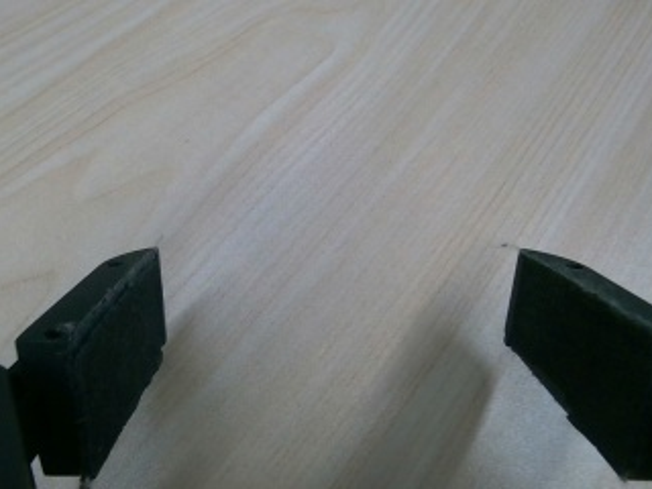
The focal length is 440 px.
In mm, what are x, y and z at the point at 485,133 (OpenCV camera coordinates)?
(50, -35, 142)

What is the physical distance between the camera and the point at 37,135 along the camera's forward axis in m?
0.127

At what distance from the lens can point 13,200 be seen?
0.382ft

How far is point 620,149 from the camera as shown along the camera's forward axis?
144 mm

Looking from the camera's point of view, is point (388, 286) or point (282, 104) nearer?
point (388, 286)

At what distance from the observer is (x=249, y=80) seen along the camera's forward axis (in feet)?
0.470

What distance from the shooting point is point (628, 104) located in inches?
6.04

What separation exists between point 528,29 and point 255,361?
0.502ft

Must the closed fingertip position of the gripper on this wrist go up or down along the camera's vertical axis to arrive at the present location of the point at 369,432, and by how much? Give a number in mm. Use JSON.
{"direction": "down", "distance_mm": 35}

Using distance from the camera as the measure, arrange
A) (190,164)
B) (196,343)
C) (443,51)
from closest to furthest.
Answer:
(196,343) < (190,164) < (443,51)

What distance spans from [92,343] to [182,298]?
45mm

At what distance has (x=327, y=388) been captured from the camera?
0.341ft

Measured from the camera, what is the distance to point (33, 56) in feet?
0.459

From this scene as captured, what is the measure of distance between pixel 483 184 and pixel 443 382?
0.060 meters

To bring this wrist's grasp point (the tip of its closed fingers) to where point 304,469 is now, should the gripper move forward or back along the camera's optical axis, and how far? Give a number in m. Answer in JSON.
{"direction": "back", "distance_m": 0.018}

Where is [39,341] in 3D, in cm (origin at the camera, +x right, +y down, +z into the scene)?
(-4.0, 1.4, 5.9)

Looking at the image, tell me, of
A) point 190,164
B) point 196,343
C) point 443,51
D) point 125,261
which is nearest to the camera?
point 125,261

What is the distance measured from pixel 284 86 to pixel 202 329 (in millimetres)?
83

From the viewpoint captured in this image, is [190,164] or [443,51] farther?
[443,51]

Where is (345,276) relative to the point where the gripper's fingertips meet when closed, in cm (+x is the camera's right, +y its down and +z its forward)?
(0.3, 0.1, 0.3)

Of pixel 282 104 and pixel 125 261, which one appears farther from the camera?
pixel 282 104

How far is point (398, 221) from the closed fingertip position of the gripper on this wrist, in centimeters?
2.6

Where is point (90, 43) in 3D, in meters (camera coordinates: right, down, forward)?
(-0.080, -0.068, 0.144)

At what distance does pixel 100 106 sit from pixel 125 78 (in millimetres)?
13

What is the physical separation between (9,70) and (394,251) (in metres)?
0.135

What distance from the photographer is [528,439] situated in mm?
104

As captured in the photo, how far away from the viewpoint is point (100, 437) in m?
0.067
